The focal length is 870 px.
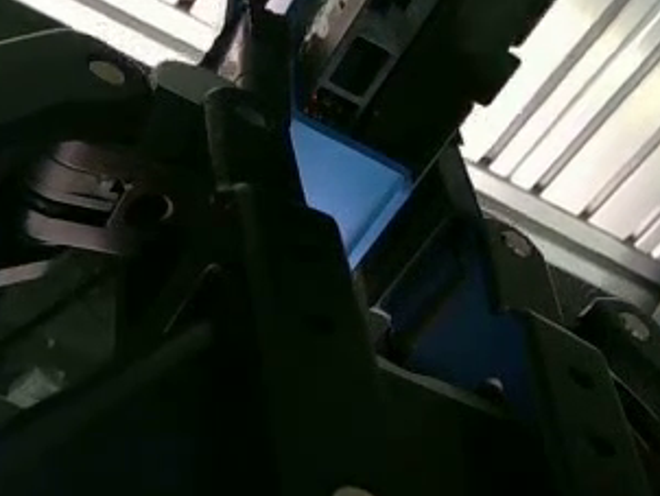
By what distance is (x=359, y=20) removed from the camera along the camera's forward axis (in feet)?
0.406

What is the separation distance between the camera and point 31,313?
5.276ft

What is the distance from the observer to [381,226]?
0.129 m

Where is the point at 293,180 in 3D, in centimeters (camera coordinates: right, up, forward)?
(-0.4, 0.8, 10.6)

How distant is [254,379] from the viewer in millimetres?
75

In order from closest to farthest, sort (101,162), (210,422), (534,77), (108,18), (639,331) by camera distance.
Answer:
(210,422)
(101,162)
(639,331)
(108,18)
(534,77)

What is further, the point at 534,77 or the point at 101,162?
the point at 534,77

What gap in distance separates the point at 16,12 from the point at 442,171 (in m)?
1.281

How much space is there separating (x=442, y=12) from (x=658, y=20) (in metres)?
0.396

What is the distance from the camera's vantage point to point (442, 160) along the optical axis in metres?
0.140

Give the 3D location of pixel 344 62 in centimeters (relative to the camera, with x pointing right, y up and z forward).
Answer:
(0.2, 2.7, 12.5)

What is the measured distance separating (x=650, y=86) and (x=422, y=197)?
0.403 metres

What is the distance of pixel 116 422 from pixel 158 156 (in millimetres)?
46

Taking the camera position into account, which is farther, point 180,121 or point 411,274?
point 411,274

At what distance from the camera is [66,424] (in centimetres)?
6.9

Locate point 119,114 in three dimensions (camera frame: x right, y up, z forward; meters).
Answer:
(-0.026, 0.016, 0.103)

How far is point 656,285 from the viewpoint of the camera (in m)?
0.592

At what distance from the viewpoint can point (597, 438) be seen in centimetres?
9.1

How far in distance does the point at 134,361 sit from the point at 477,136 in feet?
1.461

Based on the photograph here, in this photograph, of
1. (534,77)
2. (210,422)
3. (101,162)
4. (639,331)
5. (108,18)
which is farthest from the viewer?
(534,77)

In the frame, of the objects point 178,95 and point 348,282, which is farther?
point 178,95

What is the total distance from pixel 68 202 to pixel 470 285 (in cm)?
5.4

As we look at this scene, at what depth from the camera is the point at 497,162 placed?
0.518 metres
